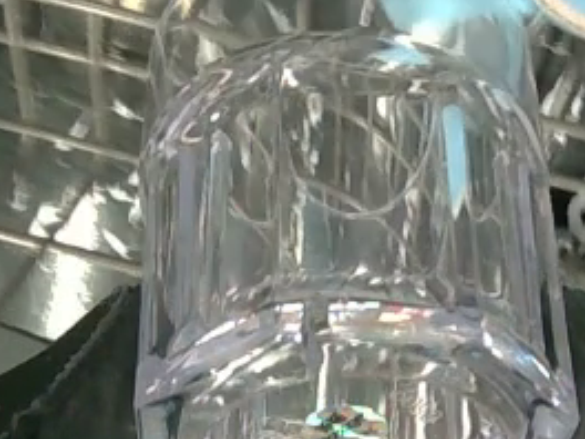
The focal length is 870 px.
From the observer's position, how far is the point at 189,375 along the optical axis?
0.117 m

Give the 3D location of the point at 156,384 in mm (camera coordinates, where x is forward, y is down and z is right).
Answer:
(120, 22, -18)

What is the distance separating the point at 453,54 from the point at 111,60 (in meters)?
0.249

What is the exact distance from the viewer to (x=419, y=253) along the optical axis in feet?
0.374

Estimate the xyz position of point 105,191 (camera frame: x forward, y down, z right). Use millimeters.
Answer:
(398, -13, -83)

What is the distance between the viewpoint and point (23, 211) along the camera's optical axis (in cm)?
41.6

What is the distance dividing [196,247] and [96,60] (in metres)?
0.257

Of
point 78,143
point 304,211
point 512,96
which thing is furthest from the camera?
point 78,143

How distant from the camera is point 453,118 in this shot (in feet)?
0.418

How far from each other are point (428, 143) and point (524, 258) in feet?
0.071

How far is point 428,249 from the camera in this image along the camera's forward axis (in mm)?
115

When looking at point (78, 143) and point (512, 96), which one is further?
point (78, 143)

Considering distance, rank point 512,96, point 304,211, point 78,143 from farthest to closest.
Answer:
point 78,143 > point 512,96 > point 304,211

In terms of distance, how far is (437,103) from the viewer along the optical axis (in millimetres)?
127

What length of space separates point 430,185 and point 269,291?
2.8cm

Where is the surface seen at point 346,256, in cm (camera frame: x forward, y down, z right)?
(11.2, 0.5, 0.7)

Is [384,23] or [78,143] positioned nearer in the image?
[384,23]

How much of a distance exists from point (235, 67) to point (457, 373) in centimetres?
5.6

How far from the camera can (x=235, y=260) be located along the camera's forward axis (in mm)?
117

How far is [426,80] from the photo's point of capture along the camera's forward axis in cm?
12.9

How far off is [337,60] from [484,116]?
24 mm

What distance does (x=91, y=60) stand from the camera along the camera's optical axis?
0.362 m
